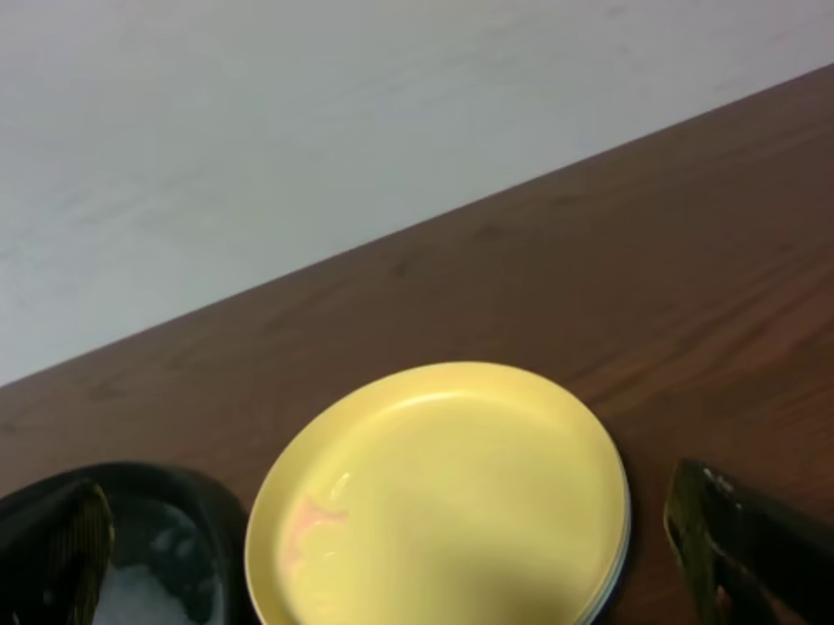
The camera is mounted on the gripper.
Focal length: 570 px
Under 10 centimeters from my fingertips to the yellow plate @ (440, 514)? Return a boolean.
False
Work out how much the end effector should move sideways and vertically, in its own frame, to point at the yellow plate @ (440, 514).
Right by 3.4 centimeters, down by 14.5 centimeters
